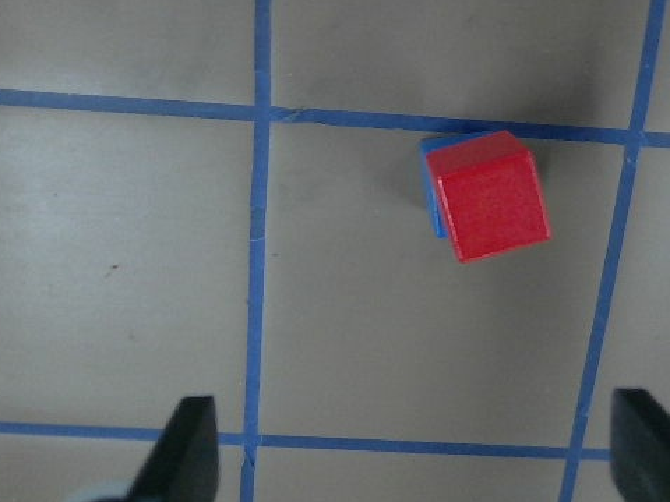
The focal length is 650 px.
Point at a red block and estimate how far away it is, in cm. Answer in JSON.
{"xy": [485, 176], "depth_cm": 31.8}
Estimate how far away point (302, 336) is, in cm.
44.6
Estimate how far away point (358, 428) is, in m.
0.467
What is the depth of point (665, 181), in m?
0.423
